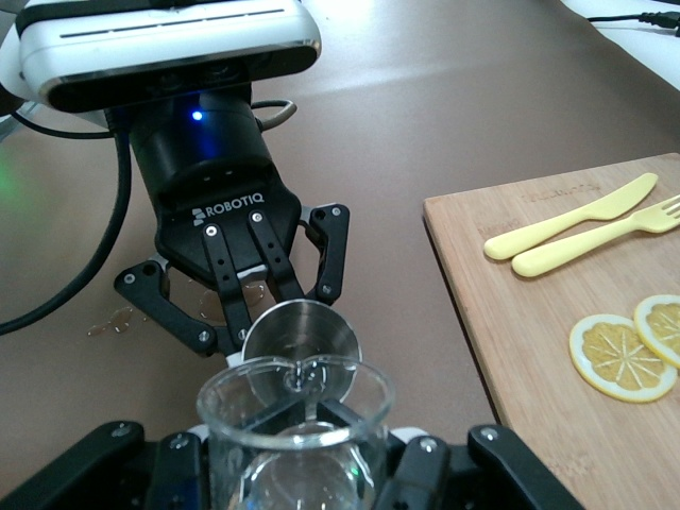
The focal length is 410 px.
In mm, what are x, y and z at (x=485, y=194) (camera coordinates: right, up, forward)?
(129, 56, 374)

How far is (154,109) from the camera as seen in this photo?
0.629 ft

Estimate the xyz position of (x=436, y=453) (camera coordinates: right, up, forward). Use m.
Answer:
(0.024, -0.050, 0.104)

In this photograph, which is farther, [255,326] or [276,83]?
[276,83]

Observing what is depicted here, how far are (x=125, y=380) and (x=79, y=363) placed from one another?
0.171ft

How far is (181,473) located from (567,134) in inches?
19.25

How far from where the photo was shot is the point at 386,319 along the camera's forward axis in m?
0.32

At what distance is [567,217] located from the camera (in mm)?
333

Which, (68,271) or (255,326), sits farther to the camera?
(68,271)

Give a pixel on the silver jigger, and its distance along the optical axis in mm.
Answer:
[300,338], 186 mm

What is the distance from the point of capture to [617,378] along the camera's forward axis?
0.804ft

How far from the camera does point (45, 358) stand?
13.65 inches

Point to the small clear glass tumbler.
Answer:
(295, 429)

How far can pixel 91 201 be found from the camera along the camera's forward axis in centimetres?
49.7

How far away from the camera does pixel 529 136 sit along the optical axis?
1.489ft

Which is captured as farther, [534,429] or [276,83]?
[276,83]

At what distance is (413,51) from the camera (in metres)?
0.65

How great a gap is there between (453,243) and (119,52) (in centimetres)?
26.5
